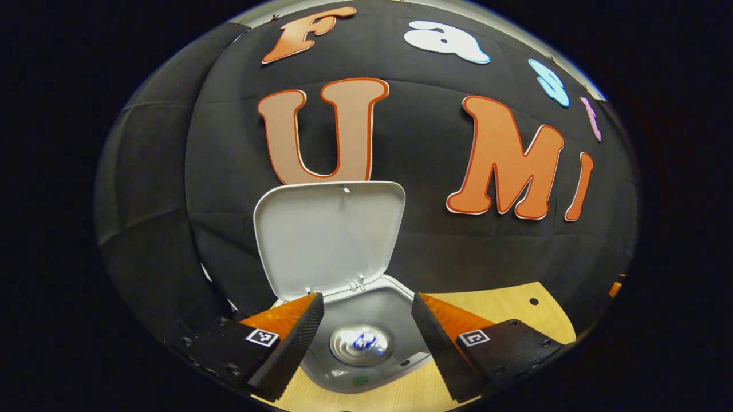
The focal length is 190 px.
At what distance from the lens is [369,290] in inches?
12.40

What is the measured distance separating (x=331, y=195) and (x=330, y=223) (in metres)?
0.043

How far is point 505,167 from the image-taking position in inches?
13.14

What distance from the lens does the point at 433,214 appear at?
0.419 meters

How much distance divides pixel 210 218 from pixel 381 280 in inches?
22.19

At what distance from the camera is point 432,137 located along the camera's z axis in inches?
13.49

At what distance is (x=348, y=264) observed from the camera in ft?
0.938

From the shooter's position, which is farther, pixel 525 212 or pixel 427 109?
pixel 525 212

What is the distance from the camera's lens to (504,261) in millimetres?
470

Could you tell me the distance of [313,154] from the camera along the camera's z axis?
394 millimetres

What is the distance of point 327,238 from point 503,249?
0.529 meters

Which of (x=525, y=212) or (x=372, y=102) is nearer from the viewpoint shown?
(x=372, y=102)

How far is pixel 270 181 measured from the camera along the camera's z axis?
0.441 metres

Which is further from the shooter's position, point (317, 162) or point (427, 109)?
point (317, 162)

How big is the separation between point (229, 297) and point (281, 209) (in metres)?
0.788

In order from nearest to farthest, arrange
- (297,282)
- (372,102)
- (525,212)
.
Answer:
(297,282), (372,102), (525,212)

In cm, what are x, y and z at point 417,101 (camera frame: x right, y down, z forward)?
(10.6, -26.2, 31.6)

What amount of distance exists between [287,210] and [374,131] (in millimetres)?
268

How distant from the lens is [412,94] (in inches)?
12.24

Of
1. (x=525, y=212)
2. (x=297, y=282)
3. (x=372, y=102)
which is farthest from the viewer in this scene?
(x=525, y=212)

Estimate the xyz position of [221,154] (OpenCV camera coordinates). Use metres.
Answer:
(-0.424, -0.184, 0.381)

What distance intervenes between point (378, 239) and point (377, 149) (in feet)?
0.694

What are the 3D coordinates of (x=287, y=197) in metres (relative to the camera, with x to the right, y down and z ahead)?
(-0.086, -0.015, 0.184)
